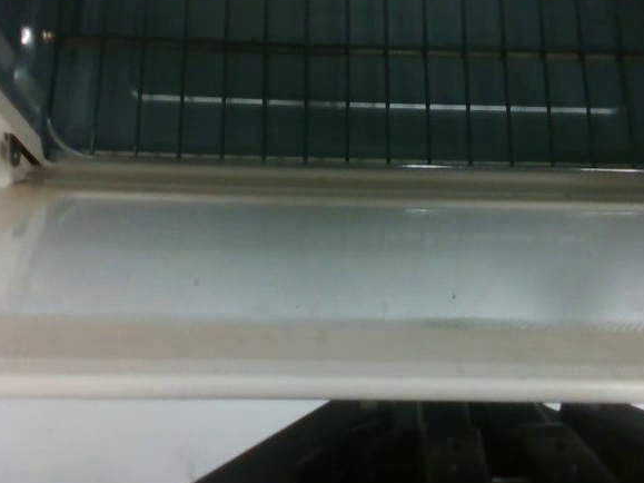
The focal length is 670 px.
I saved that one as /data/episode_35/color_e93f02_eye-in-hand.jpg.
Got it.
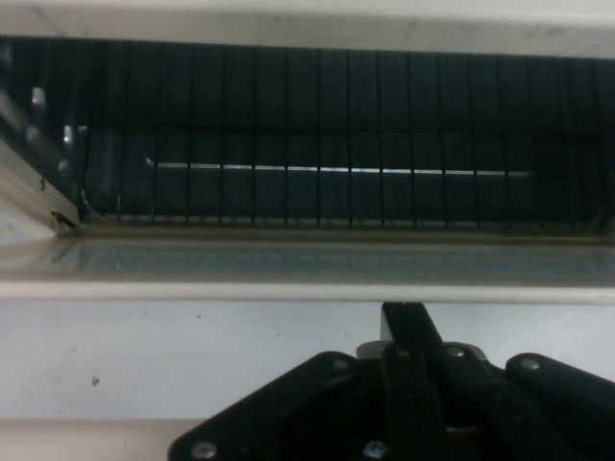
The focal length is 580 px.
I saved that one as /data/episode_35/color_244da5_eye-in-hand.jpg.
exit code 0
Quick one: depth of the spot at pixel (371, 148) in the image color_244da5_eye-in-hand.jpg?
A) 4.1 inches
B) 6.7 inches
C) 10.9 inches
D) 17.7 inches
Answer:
D) 17.7 inches
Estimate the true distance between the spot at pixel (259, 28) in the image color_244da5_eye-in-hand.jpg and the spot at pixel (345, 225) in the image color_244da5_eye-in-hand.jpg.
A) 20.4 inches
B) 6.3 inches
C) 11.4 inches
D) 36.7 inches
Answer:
C) 11.4 inches
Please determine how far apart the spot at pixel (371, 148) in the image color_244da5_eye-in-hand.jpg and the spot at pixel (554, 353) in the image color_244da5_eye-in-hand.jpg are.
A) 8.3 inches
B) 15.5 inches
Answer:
A) 8.3 inches
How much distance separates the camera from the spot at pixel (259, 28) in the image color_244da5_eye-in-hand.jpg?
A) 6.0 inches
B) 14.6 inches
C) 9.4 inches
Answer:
A) 6.0 inches
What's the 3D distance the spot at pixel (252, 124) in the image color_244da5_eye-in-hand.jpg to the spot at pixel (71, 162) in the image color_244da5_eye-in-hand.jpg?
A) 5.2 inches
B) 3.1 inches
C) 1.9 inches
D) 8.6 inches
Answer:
A) 5.2 inches
